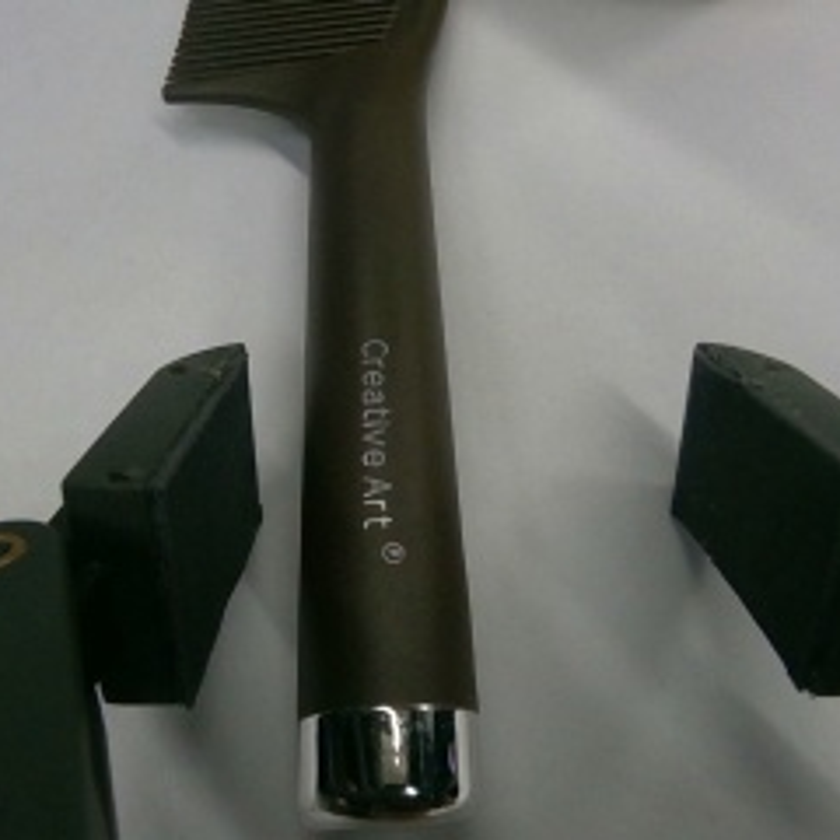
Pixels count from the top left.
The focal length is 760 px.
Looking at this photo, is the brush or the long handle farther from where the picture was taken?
the brush

